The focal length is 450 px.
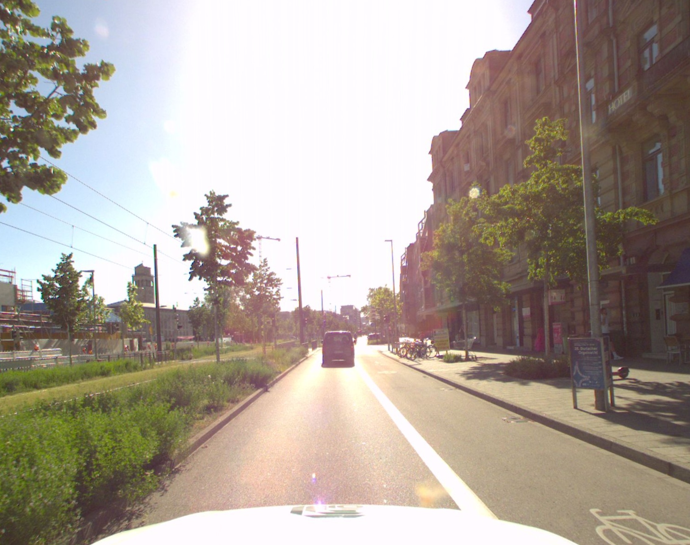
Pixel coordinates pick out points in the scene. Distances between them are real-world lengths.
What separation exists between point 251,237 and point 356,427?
837 centimetres

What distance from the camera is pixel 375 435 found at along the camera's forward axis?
21.7 feet

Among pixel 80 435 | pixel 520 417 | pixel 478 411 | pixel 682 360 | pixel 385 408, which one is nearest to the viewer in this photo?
pixel 80 435

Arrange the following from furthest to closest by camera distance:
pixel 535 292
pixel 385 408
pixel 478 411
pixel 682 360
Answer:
pixel 535 292 → pixel 682 360 → pixel 385 408 → pixel 478 411

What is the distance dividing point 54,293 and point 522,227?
22294 mm

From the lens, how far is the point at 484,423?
7.57 metres

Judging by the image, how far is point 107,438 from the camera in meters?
3.79

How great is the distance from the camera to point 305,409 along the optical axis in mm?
8953

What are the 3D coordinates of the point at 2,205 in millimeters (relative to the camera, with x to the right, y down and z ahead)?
(-3118, -592, 3997)

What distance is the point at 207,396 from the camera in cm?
910

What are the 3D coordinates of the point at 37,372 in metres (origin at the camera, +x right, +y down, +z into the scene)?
(-12.95, 4.09, 17.64)

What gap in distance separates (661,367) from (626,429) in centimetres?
853

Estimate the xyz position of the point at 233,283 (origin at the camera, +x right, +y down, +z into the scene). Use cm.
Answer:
(-352, 36, 1385)

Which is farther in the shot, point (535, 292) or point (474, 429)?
point (535, 292)

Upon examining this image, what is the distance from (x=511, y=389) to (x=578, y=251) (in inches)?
182

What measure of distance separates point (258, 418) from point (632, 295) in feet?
51.0

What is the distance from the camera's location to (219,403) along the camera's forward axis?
9.13 metres

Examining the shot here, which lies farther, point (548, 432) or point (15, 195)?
point (548, 432)

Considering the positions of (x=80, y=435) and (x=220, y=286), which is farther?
(x=220, y=286)

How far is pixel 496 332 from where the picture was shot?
31.2 m

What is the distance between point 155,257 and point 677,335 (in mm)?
35261

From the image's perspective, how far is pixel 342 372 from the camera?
18.2 metres

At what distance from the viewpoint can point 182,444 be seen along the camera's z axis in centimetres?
512
